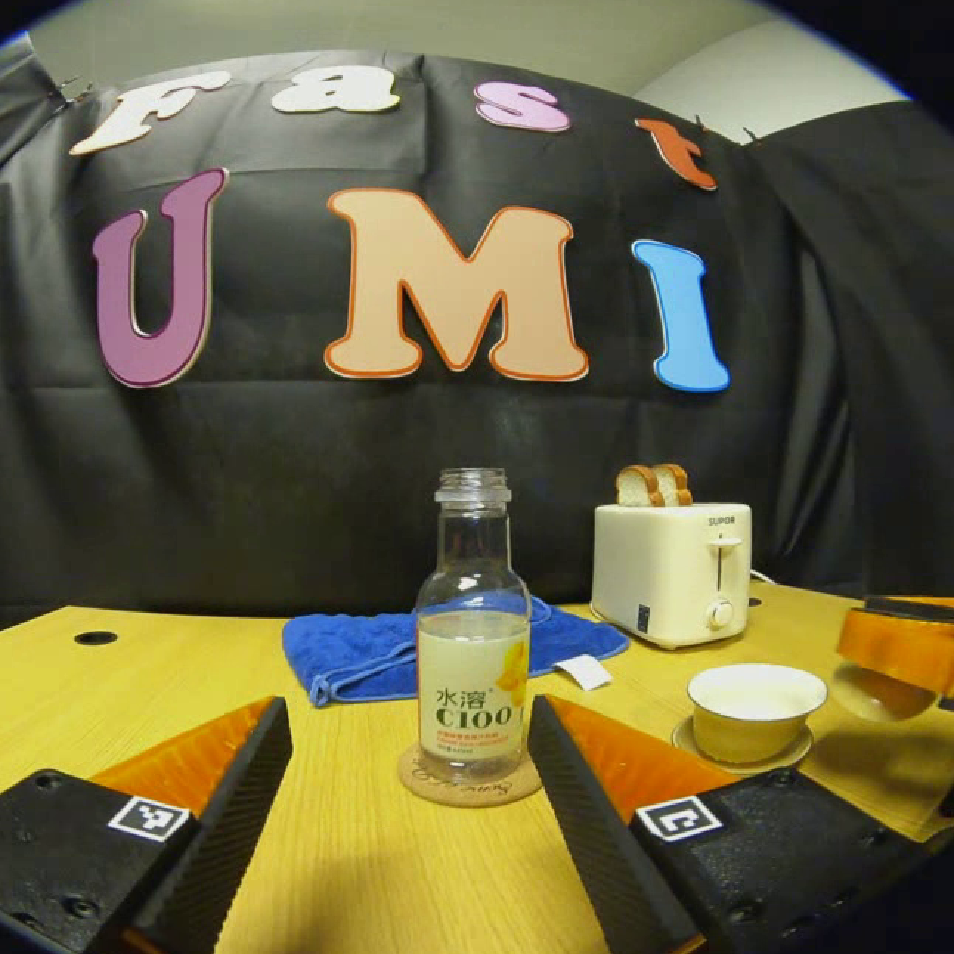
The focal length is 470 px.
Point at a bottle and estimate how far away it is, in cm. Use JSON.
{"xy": [476, 603], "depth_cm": 20.2}
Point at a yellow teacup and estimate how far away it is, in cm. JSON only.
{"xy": [750, 699], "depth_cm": 18.7}
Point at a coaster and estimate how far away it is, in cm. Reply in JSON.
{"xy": [482, 795], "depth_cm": 19.3}
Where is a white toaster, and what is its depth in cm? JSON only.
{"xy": [672, 547], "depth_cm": 39.1}
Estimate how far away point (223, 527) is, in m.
0.521
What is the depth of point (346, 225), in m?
0.500
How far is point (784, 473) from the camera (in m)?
0.624
